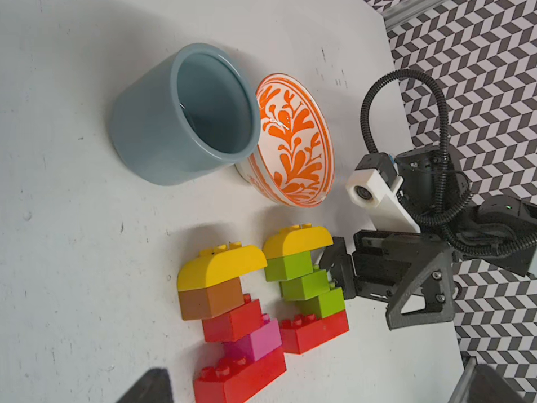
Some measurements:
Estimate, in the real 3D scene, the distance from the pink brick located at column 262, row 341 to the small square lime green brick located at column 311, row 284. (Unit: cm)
7.1
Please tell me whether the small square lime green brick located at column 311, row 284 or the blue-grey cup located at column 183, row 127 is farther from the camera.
small square lime green brick
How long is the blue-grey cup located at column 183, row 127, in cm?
10.2
